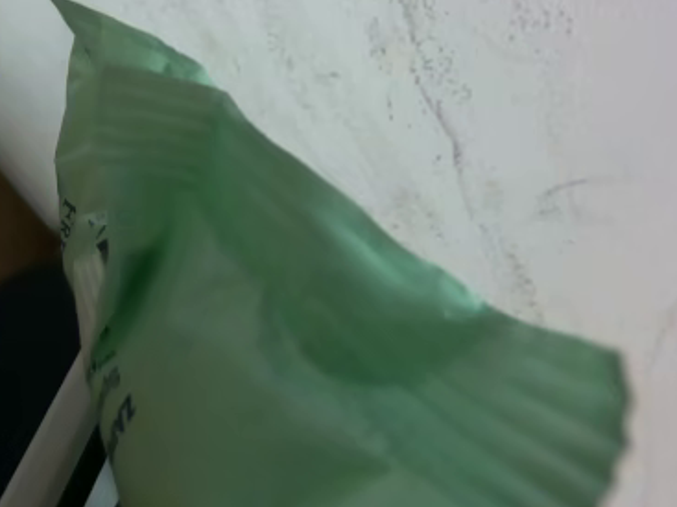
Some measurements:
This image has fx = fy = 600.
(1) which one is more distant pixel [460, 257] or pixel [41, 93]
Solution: pixel [460, 257]
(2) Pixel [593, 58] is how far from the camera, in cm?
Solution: ~16.8cm
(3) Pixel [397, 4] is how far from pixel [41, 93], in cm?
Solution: ~11.0cm
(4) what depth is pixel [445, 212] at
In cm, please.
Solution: ~20.1cm
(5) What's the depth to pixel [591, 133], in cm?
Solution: ~18.2cm
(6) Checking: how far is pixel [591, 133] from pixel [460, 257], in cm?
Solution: ~5.5cm
